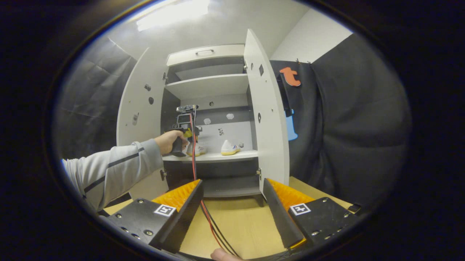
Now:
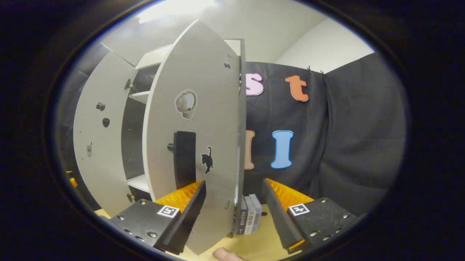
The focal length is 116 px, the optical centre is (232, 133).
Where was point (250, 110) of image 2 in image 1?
hidden
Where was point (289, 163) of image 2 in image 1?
[296, 135]
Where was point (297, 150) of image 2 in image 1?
[300, 124]
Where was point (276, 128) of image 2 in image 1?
hidden
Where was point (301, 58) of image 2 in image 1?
[289, 53]
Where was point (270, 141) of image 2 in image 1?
hidden
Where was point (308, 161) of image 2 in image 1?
[312, 133]
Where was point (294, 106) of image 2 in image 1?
[290, 91]
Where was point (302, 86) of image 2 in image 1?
[294, 75]
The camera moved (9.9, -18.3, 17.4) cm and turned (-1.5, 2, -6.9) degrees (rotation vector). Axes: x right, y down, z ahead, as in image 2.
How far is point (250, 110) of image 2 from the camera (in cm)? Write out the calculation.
Same point in image 1: hidden, so can't triangulate
Depth by eye ~ 80.0 cm
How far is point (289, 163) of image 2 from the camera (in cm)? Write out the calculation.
Same point in image 1: (296, 135)
Lens distortion: too large to triangulate
Depth by eye ~ 76.9 cm
